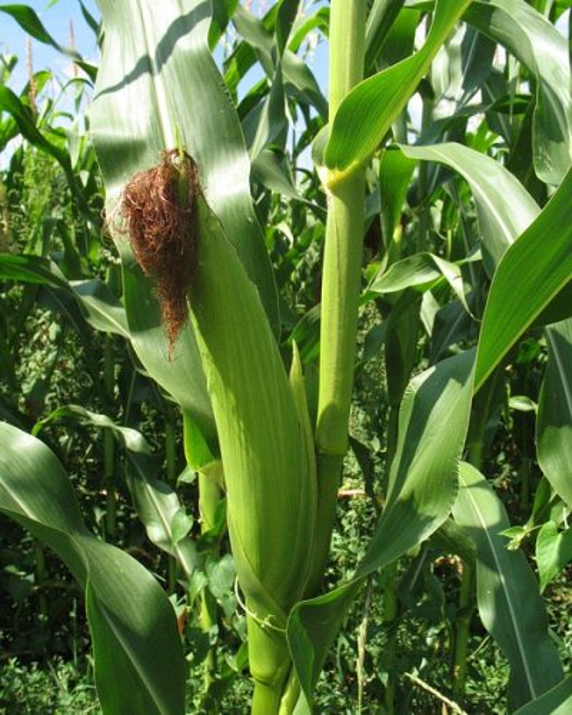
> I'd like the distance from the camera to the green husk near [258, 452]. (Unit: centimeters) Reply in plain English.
The camera sees the green husk near [258, 452] at a depth of 84.2 cm.
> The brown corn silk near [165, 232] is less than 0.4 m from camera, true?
Nope.
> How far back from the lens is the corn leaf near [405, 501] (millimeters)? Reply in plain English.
The distance between the lens and the corn leaf near [405, 501] is 871 mm.
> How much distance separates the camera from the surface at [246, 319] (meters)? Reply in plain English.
The distance from the camera to the surface at [246, 319] is 0.816 m.
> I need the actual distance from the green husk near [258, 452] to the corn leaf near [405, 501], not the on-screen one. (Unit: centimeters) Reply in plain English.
As the crow flies, the green husk near [258, 452] to the corn leaf near [405, 501] is 10.4 cm.
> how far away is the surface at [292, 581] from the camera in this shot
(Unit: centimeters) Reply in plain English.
In camera coordinates, the surface at [292, 581] has a depth of 88.8 cm.
